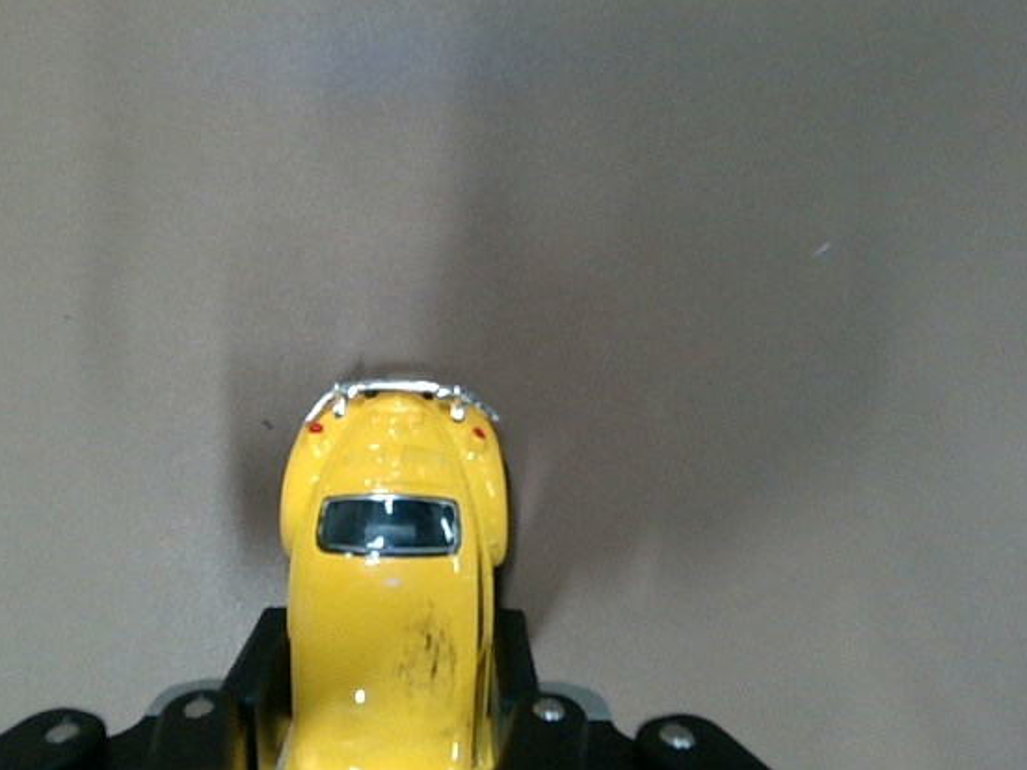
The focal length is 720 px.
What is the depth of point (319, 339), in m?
0.159
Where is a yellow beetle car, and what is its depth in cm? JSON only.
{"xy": [395, 514], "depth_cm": 13.1}
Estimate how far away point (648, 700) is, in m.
0.168
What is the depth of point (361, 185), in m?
0.153
